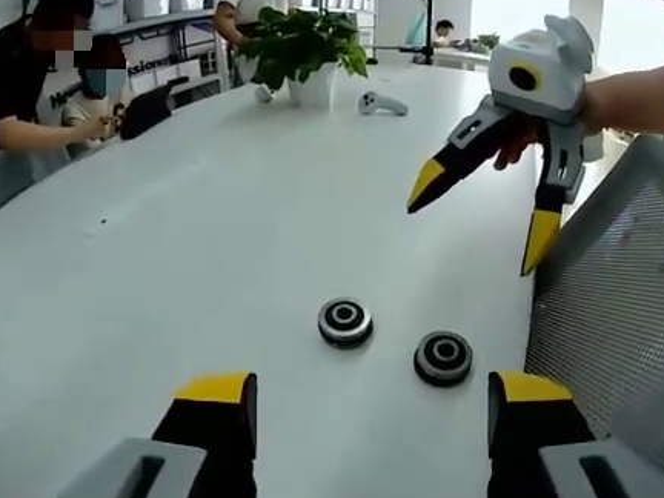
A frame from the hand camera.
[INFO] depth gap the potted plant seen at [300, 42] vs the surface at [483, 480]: 54.3cm
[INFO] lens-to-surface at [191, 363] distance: 24.7cm
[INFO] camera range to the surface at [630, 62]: 263.7cm
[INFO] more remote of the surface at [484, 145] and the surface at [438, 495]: the surface at [484, 145]
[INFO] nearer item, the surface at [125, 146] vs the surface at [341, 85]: the surface at [125, 146]
